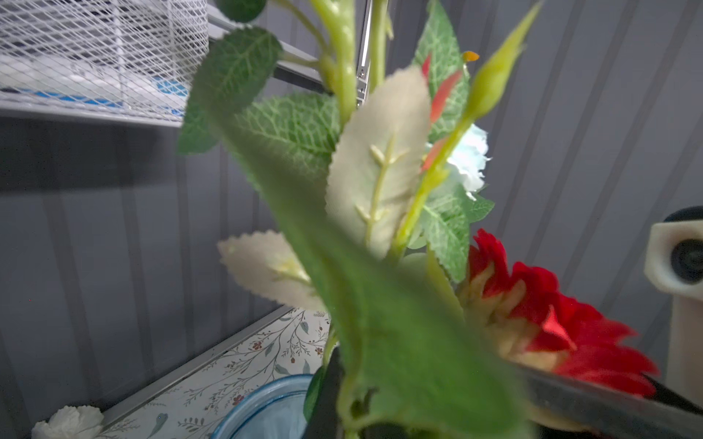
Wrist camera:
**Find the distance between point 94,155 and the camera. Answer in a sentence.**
From the viewpoint of this photo, point 94,155 is 25.4 cm away.

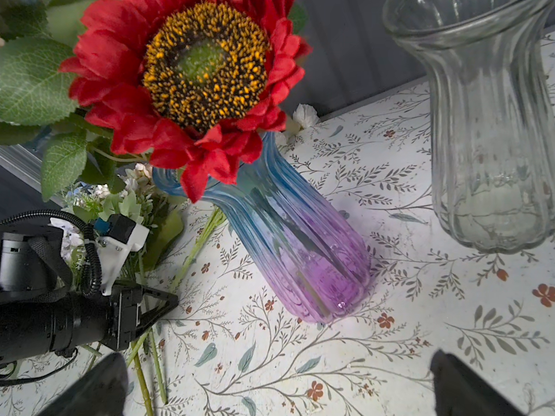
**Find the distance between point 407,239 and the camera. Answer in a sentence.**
From the viewpoint of this photo, point 407,239 is 33.5 cm away.

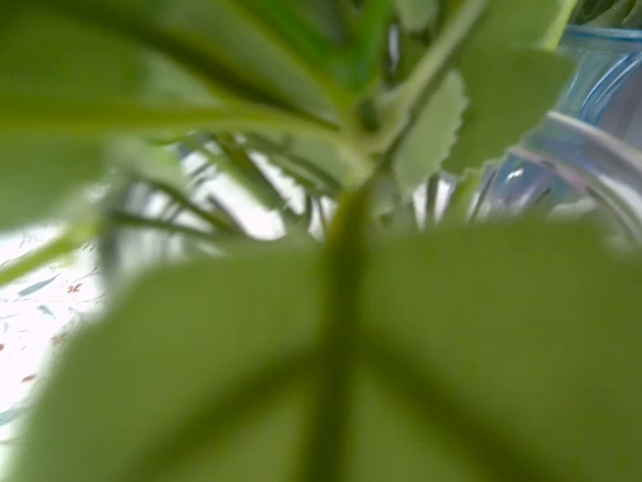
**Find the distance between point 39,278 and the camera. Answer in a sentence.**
From the viewpoint of this photo, point 39,278 is 39.5 cm away.

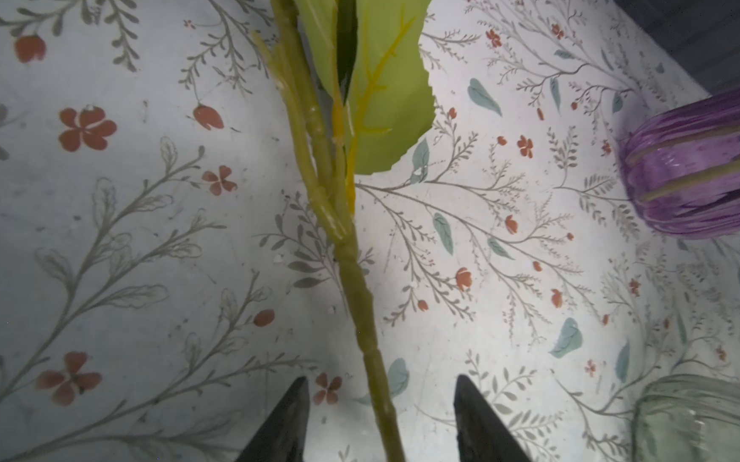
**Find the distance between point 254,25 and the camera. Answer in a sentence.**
From the viewpoint of this photo, point 254,25 is 13.9 cm away.

